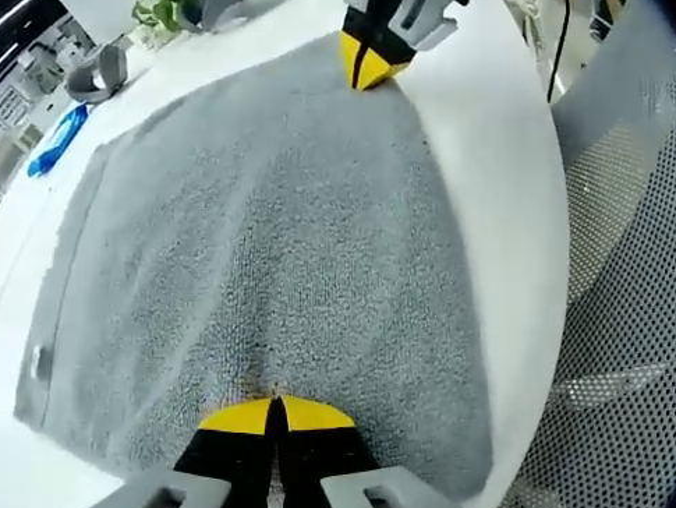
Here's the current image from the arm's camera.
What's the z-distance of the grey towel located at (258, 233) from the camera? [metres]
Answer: I'd estimate 0.148 metres.
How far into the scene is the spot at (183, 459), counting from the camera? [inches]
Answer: Roughly 2.2 inches.
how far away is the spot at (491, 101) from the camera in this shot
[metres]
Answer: 0.183 metres, roughly.
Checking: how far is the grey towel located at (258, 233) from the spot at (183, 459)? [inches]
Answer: Around 4.4 inches, point to point.
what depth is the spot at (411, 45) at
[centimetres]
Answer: The spot at (411, 45) sits about 14.1 centimetres away.
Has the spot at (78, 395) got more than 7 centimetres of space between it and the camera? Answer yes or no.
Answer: yes
